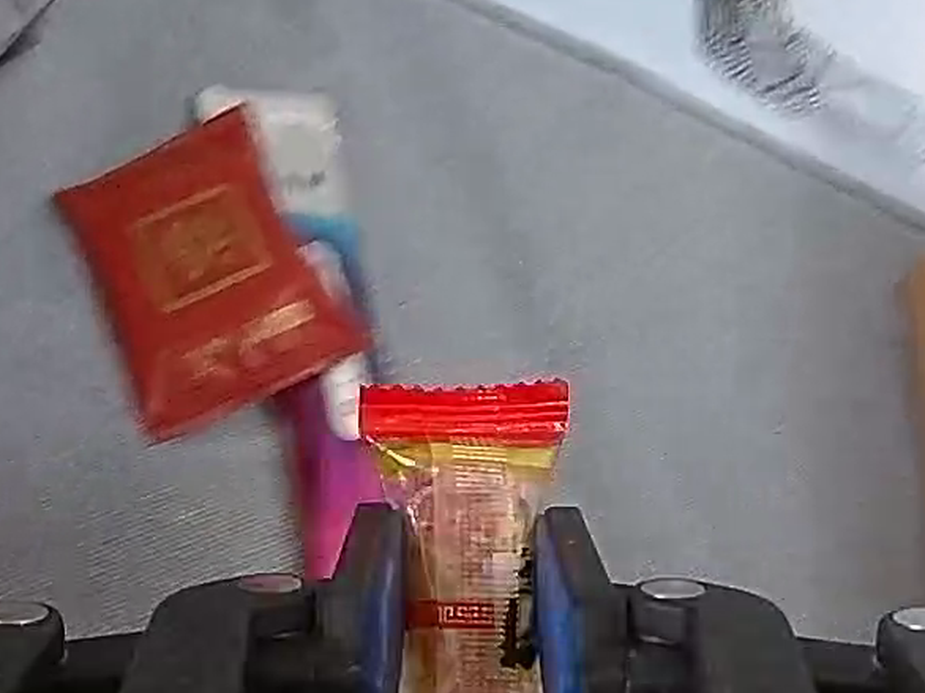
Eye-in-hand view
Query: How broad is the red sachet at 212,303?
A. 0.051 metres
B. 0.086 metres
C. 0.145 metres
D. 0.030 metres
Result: A
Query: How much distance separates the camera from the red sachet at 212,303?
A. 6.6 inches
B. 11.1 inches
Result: B
